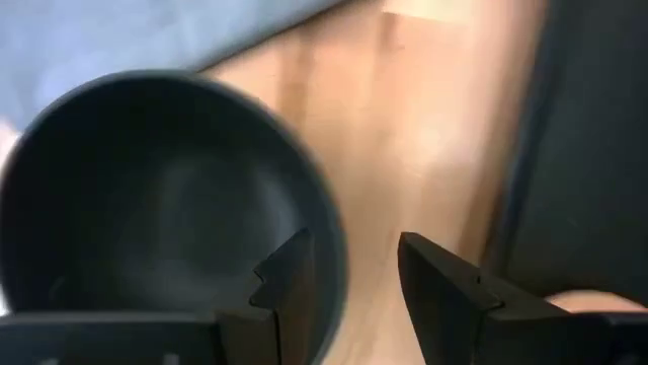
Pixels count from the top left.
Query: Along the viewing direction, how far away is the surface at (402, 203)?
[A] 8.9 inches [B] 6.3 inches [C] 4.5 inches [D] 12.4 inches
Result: [A]
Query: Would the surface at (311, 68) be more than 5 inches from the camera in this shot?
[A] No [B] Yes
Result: [B]
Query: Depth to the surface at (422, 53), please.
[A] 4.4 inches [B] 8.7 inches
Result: [B]
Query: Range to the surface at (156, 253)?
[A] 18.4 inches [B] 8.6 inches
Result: [B]
